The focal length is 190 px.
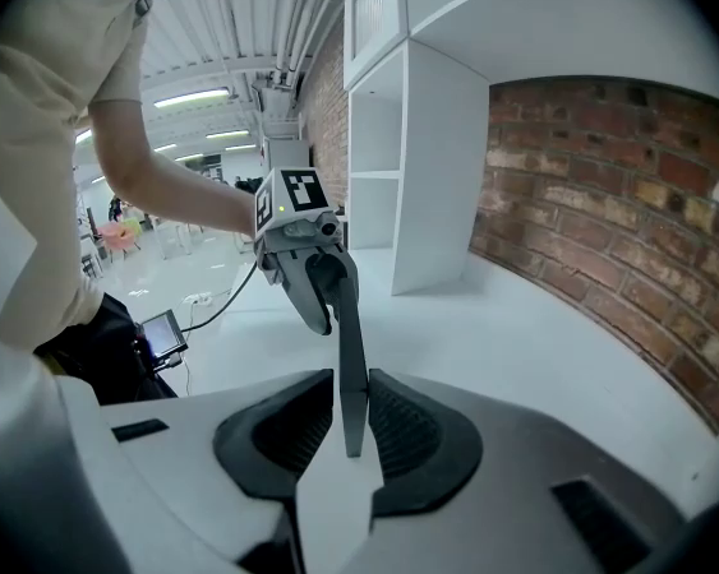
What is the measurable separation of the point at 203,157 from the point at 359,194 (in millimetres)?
4843

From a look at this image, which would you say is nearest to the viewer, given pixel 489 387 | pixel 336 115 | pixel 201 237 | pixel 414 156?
pixel 489 387

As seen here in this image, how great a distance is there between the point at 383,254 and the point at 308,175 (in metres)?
0.447

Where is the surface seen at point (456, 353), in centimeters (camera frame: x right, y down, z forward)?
(16.4, 11.4, 30.2)

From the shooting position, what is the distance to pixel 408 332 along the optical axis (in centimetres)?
34.5

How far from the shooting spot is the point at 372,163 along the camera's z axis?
0.529 metres

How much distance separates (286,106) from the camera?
2691 mm

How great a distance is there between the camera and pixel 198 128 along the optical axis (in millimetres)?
2653

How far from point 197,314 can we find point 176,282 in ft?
3.262

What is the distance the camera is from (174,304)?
159.0 centimetres

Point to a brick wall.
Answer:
(630,193)

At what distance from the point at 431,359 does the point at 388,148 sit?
0.595 meters

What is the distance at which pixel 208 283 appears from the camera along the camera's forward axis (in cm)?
192.7

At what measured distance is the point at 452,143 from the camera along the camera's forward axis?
31.0cm

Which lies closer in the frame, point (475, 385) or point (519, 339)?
point (475, 385)

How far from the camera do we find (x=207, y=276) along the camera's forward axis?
6.798 ft

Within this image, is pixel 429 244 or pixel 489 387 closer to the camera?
pixel 489 387

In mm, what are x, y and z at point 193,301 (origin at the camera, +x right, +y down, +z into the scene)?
(-1744, 177, 1636)
